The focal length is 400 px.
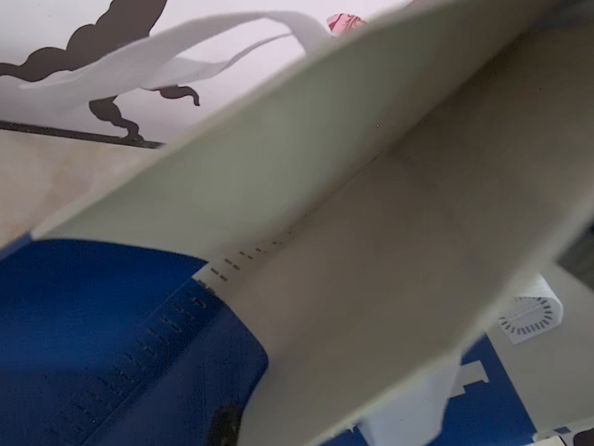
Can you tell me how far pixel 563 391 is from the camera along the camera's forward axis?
0.780ft

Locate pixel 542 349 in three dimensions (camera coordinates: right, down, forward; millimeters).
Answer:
(131, 64, 248)

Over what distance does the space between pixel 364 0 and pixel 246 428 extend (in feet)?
1.725

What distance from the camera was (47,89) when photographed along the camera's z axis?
0.378 m

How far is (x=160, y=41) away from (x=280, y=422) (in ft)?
1.303

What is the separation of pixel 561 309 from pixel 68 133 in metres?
0.460

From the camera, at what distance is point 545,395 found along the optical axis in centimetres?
24.0

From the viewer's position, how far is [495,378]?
25.2 cm

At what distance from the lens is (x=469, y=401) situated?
0.828ft

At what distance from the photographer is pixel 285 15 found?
46.4 centimetres

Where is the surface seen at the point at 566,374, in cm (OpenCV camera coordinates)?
(13.7, 7.3, 24.0)

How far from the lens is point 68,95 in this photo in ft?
1.292

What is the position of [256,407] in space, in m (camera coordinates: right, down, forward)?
(-0.009, 0.037, 0.090)

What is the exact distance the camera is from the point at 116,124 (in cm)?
45.2

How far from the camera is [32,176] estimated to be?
0.334 meters
